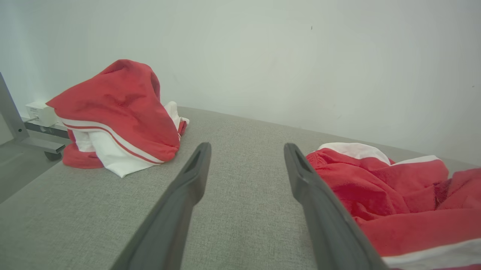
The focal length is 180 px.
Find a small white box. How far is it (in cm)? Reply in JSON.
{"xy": [39, 111], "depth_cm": 69.5}
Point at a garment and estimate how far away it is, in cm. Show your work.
Location: (126, 130)
Edge pixels: (90, 79), (142, 169)
Size in the image = sqrt((142 - 90)^2 + (169 - 79)^2) = 104 px
Real size: about 13.9 cm
Depth = focal length * real size / size in the image = 180 * 13.9 / 104 = 24.1 cm
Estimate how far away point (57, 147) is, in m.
0.649
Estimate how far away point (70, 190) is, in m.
0.225
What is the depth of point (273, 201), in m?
0.244
